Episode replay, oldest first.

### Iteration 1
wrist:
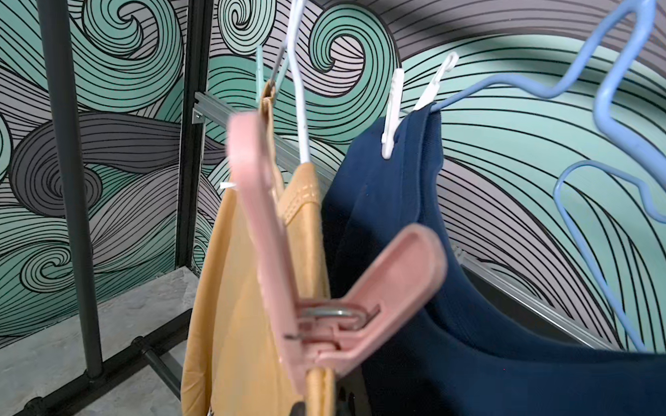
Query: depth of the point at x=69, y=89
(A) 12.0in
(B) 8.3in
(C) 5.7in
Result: A
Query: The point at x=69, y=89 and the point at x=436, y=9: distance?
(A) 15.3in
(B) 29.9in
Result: A
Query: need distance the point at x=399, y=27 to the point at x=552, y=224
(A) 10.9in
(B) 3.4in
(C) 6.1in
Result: A
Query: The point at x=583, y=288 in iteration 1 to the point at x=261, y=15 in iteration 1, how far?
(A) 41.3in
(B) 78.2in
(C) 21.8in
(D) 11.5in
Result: C

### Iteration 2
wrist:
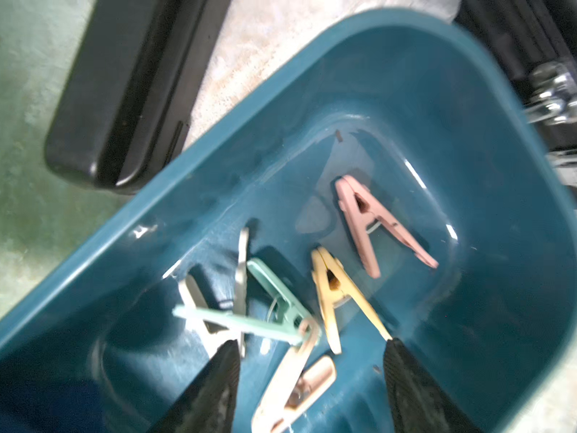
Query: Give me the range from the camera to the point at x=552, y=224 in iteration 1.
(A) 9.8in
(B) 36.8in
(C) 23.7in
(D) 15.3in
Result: D
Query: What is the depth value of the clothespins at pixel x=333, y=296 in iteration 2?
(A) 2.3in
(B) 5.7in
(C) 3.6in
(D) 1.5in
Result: B
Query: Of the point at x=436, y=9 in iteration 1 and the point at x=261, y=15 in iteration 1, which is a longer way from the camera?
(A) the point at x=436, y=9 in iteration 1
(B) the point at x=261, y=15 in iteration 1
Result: B
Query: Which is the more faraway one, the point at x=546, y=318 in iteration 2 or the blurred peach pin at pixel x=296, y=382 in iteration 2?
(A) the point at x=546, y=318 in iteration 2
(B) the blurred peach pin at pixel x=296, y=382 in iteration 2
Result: B
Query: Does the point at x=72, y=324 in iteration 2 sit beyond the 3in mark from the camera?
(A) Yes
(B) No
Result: A
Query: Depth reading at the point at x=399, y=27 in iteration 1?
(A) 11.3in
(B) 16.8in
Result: B
